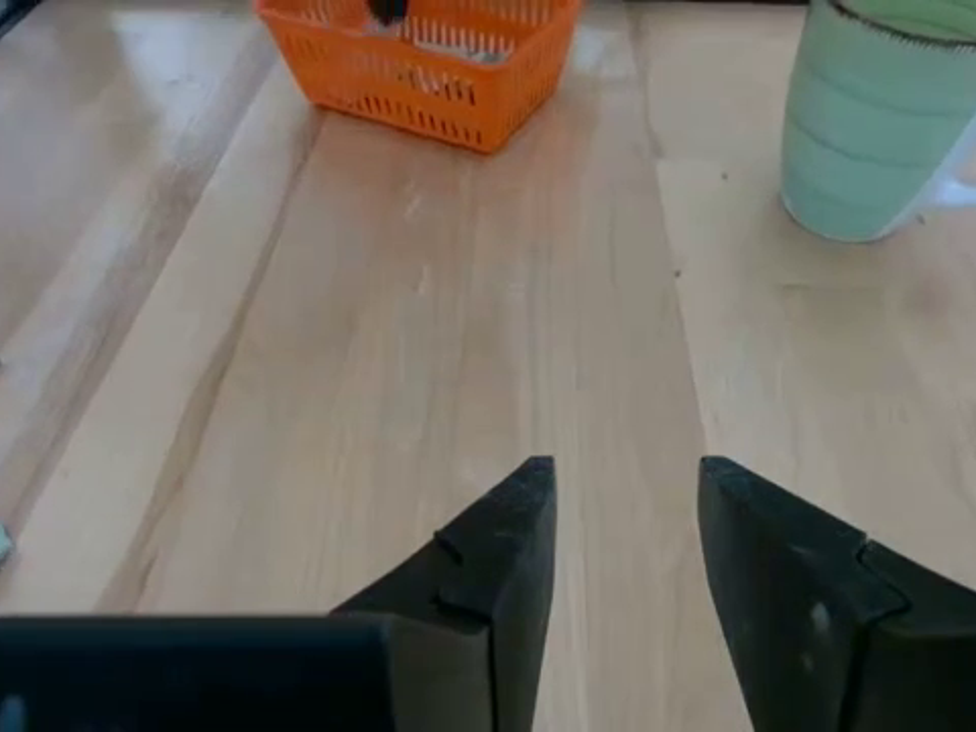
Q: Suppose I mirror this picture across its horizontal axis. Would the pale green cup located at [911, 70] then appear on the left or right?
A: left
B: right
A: B: right
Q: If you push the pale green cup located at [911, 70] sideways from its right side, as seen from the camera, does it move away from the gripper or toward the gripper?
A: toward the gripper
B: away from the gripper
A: A: toward the gripper
